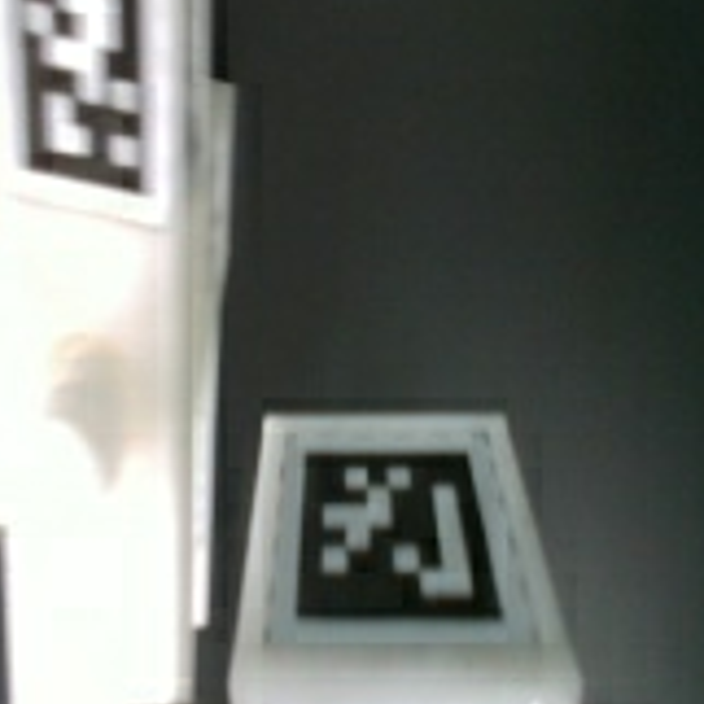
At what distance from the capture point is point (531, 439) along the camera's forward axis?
240 millimetres

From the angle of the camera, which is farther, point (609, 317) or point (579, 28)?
point (609, 317)

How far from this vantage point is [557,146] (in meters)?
0.219

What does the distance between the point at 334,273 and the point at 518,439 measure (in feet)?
0.238

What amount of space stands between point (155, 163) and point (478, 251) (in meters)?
0.131

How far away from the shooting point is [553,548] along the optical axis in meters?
0.250

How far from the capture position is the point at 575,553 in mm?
251

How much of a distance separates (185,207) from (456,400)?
5.20 inches

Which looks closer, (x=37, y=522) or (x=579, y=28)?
(x=37, y=522)

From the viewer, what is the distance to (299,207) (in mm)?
218

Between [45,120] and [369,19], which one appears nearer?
[45,120]

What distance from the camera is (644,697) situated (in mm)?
266

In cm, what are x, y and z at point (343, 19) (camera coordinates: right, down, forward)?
(-0.3, -5.5, 20.6)

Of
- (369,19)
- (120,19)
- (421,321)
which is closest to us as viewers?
(120,19)

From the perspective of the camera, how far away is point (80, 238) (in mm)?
119

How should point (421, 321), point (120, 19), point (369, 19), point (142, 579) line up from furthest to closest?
point (421, 321), point (369, 19), point (142, 579), point (120, 19)

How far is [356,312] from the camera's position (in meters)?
0.226

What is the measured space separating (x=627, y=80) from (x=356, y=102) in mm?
83

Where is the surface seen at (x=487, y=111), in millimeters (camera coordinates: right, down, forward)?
(42, -42, 215)

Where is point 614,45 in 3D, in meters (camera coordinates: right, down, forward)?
(0.079, -0.052, 0.213)

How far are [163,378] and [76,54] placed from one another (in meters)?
0.034

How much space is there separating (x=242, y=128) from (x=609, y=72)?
113 mm

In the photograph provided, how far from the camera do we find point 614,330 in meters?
0.233
